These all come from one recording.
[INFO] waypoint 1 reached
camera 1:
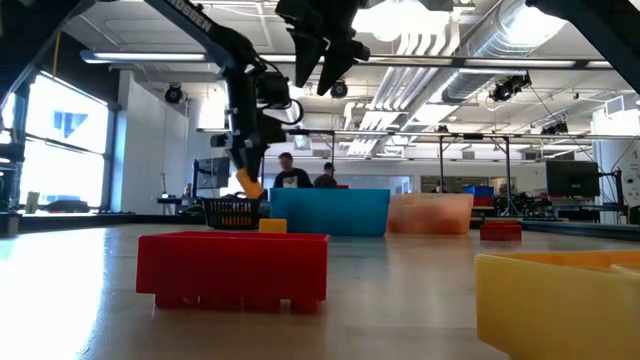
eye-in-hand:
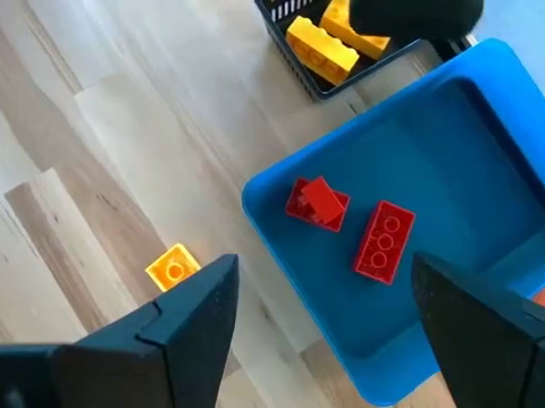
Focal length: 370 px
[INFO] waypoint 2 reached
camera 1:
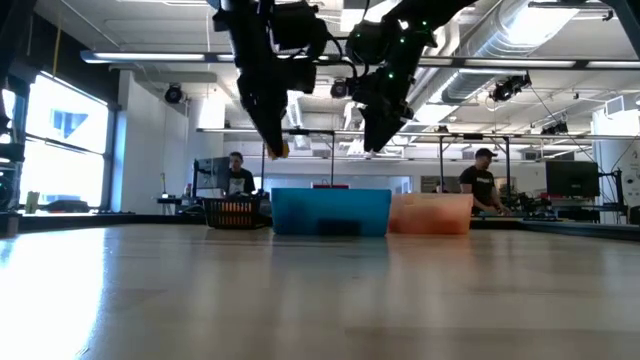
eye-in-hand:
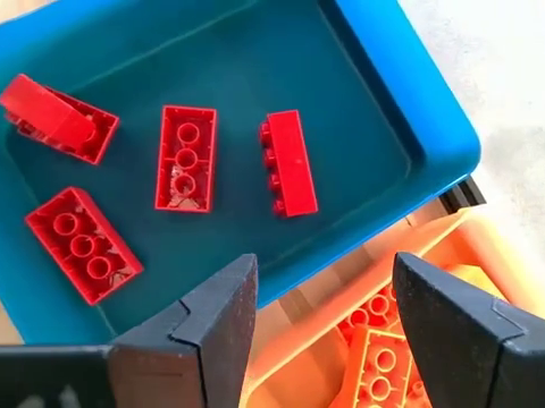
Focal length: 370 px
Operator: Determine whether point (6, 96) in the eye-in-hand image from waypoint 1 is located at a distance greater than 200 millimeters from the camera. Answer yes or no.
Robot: Yes.
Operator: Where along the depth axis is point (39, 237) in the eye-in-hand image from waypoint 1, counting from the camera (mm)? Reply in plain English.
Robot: From where the picture was taken, point (39, 237) in the eye-in-hand image from waypoint 1 is about 315 millimeters away.
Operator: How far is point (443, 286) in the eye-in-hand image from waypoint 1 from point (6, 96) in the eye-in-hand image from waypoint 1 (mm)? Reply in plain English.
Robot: The 3D distance between point (443, 286) in the eye-in-hand image from waypoint 1 and point (6, 96) in the eye-in-hand image from waypoint 1 comes to 383 millimeters.
